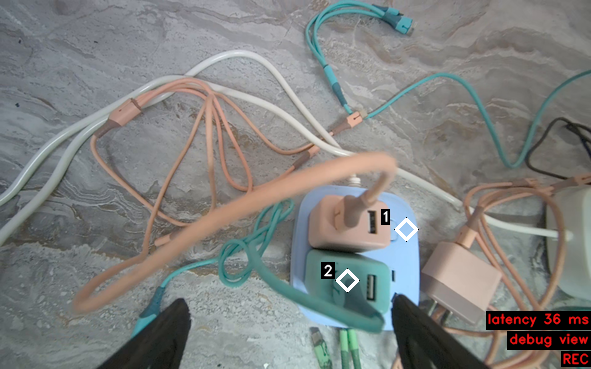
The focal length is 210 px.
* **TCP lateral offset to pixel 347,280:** Right by 3.1 cm
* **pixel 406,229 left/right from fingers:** Right by 9.5 cm
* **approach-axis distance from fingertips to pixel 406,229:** 7.1 cm
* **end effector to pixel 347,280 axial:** 1.5 cm
